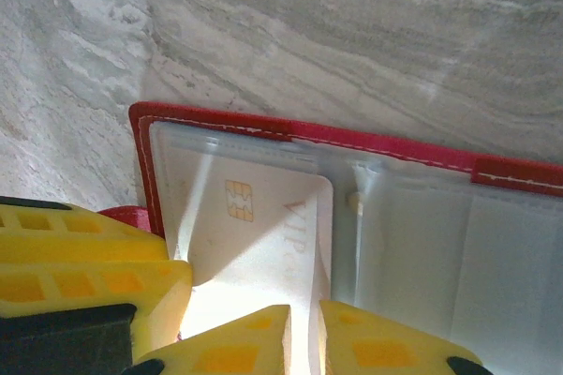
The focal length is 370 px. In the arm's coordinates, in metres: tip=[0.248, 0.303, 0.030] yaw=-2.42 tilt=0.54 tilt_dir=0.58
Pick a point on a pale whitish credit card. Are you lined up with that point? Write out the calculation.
Pale whitish credit card: pixel (248, 217)
Where the gripper would land: (315, 307)
Gap right in the picture ≈ -0.020 m
Gap up in the picture ≈ 0.021 m
Picture right, in the arm's axes = (cos(yaw), sin(yaw)) = (cos(-2.42), sin(-2.42)) = (-0.751, -0.661)
Picture up, in the arm's axes = (-sin(yaw), cos(yaw)) = (0.661, -0.751)
Move = gap right · picture right + gap up · picture up = -0.020 · (-0.751, -0.661) + 0.021 · (0.661, -0.751) = (0.029, -0.003) m
New position = tip + move = (0.248, 0.303) + (0.029, -0.003) = (0.277, 0.300) m
Length of the move = √(0.029² + (-0.003)²) = 0.029 m
Lined up (within 0.02 m)? 0.029 ≥ 0.02, so no
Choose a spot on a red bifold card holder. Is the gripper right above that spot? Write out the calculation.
Red bifold card holder: pixel (466, 247)
Where the gripper would land: (315, 307)
Gap right in the picture ≈ 0.034 m
Gap up in the picture ≈ 0.027 m
Picture right, in the arm's axes = (cos(yaw), sin(yaw)) = (cos(-2.42), sin(-2.42)) = (-0.751, -0.661)
Picture up, in the arm's axes = (-sin(yaw), cos(yaw)) = (0.661, -0.751)
Move = gap right · picture right + gap up · picture up = 0.034 · (-0.751, -0.661) + 0.027 · (0.661, -0.751) = (-0.008, -0.043) m
New position = tip + move = (0.248, 0.303) + (-0.008, -0.043) = (0.240, 0.260) m
Length of the move = √((-0.008)² + (-0.043)²) = 0.044 m
Lined up (within 0.02 m)? 0.044 ≥ 0.02, so no
